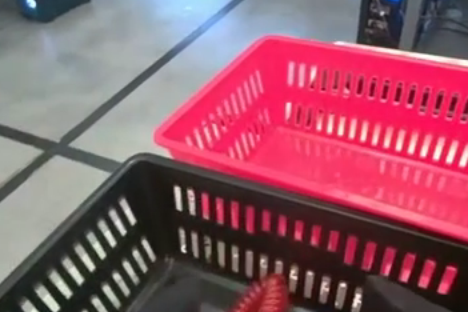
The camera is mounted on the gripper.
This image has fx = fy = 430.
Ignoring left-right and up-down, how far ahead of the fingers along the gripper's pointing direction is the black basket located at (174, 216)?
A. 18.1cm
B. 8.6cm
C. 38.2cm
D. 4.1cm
B. 8.6cm
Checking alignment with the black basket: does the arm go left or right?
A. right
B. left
B. left
